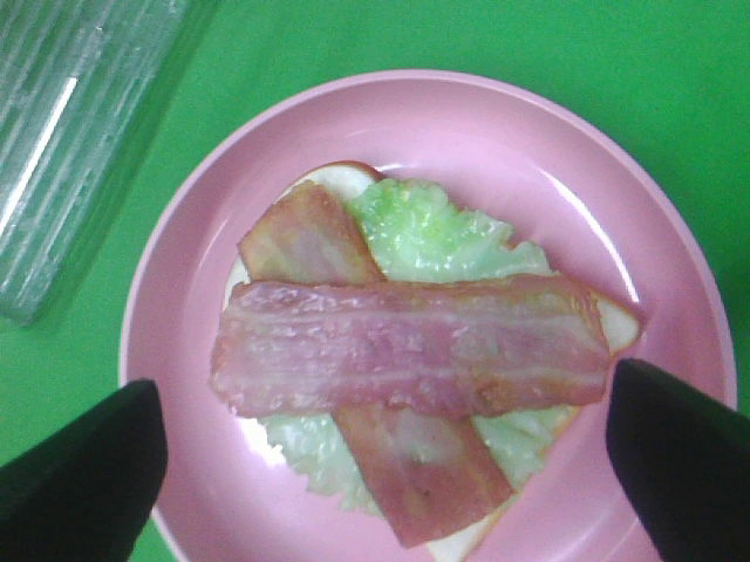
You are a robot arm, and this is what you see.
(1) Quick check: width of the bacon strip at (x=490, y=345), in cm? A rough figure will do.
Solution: 4 centimeters
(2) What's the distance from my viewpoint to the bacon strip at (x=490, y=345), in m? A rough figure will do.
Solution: 0.19 meters
